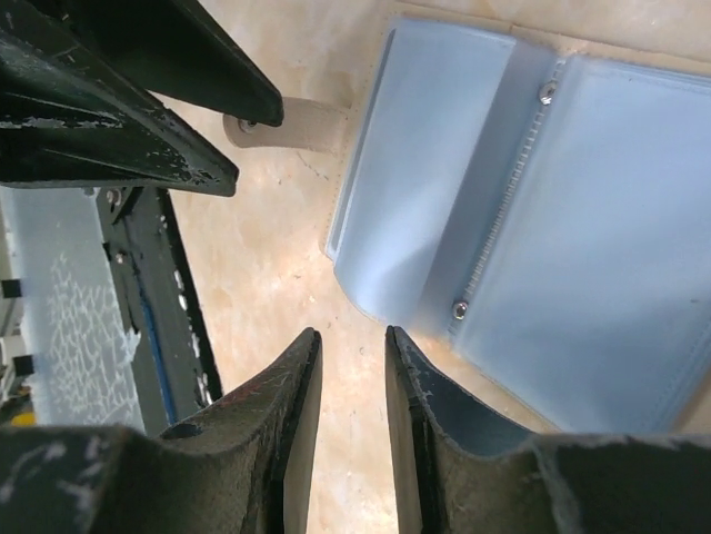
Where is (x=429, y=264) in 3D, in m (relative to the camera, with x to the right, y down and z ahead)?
(0.024, -0.001, 0.156)

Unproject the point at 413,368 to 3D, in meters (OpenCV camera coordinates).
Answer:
(0.013, 0.022, 0.105)

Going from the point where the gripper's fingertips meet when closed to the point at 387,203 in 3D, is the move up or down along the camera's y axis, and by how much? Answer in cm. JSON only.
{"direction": "up", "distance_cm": 4.4}

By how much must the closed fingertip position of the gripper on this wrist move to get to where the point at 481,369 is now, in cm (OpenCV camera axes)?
(4.1, 1.1, 0.3)

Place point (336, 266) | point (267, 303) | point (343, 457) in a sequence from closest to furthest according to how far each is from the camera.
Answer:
1. point (336, 266)
2. point (343, 457)
3. point (267, 303)

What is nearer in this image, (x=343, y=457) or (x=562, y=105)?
(x=562, y=105)

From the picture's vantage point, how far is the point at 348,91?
0.201 meters

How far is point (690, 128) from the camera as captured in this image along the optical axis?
106 millimetres

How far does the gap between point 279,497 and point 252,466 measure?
0.021 m

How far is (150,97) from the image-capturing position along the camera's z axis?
0.134 metres

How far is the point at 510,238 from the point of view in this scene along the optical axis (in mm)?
142

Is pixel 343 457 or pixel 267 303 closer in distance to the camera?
pixel 343 457

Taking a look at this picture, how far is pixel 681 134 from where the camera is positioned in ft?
0.351

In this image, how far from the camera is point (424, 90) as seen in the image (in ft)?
0.507

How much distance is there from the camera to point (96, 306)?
46.1cm

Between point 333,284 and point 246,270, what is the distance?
2.97 inches

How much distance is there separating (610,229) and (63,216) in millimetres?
561

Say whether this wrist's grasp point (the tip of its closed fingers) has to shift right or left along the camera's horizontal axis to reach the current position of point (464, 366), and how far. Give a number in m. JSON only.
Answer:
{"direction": "right", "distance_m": 0.039}

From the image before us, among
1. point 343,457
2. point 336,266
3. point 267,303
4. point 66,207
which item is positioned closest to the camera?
point 336,266

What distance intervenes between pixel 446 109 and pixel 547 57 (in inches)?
1.23

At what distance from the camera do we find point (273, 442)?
7.0 centimetres

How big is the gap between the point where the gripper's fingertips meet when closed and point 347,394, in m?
0.076

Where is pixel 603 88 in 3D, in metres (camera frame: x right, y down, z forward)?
(0.063, -0.045, 0.120)

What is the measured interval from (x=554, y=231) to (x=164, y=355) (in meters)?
0.311

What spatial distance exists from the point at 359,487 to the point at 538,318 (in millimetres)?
125

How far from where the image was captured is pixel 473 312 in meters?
0.153

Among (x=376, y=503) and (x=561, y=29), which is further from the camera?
(x=376, y=503)
